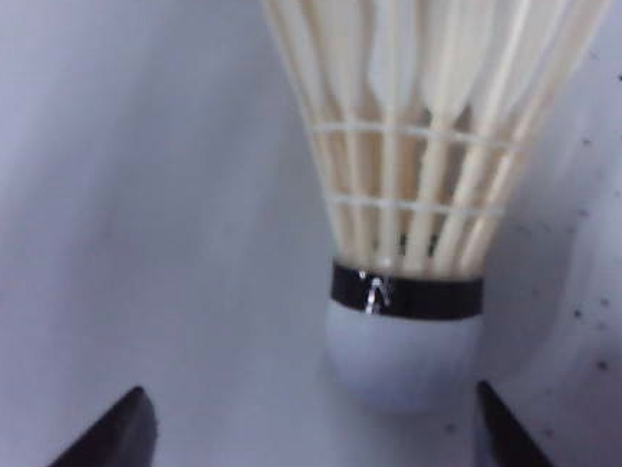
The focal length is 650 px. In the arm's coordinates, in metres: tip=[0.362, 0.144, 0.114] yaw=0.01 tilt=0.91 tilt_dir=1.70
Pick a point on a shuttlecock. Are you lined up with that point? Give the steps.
Shuttlecock: pixel (428, 114)
Spot straight below the gripper: (341, 390)
Offset right in the picture ~ 0.016 m
Offset up in the picture ~ 0.040 m
Picture right, in the arm's axes = (cos(yaw), sin(yaw)) = (cos(0.01), sin(0.01)) = (1.000, 0.010)
Picture up, in the arm's axes = (-sin(yaw), cos(yaw)) = (-0.010, 1.000)
Move = offset right * picture right + offset up * picture up = 0.016 * (1.000, 0.010) + 0.040 * (-0.010, 1.000) = (0.016, 0.040) m
New position = tip + move = (0.362, 0.144) + (0.016, 0.040) = (0.378, 0.184) m
Length of the move = sqrt(0.016**2 + 0.040**2) = 0.043 m
Lined up (within 0.02 m)? 0.043 >= 0.02, so no
